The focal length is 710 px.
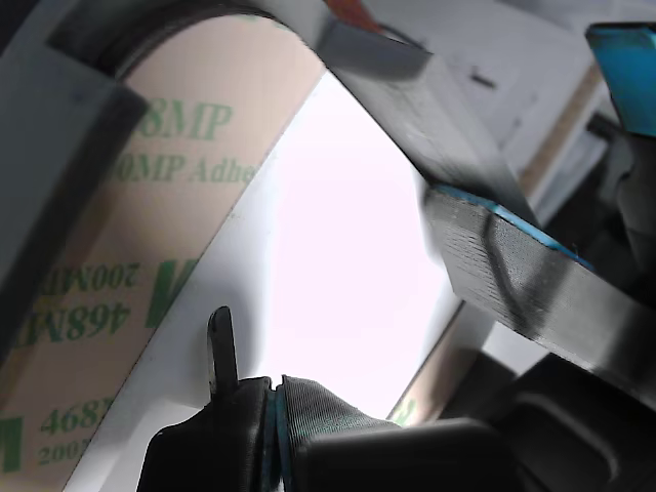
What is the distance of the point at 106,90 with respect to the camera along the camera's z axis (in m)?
0.068

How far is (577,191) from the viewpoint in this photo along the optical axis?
2.103 metres

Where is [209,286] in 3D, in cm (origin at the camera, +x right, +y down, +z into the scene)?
(-2.2, 0.4, 11.7)

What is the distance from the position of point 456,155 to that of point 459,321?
0.079 metres

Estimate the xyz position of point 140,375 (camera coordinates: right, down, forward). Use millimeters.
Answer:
(-33, 19, 113)

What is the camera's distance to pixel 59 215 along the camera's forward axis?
7.0 cm

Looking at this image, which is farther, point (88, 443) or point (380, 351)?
point (380, 351)

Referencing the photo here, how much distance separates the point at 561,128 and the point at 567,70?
0.188m

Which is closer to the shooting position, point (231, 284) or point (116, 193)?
point (116, 193)

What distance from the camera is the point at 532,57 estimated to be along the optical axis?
1.886 m

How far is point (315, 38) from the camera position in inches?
4.51

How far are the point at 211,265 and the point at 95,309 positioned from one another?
2.3 cm

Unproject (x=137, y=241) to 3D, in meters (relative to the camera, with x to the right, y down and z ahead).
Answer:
(-0.029, -0.003, 0.099)

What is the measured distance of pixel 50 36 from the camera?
0.260 ft

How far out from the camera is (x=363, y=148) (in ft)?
0.429

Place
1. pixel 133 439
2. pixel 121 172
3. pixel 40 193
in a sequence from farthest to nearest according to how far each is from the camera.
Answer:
pixel 133 439
pixel 121 172
pixel 40 193

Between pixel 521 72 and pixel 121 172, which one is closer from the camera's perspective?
pixel 121 172

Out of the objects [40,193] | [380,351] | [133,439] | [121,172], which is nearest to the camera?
[40,193]

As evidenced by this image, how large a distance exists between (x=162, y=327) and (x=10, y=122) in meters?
0.048

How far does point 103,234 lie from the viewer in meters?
0.093

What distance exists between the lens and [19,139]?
0.240 ft

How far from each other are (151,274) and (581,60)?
2.135 m

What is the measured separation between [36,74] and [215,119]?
3.1cm
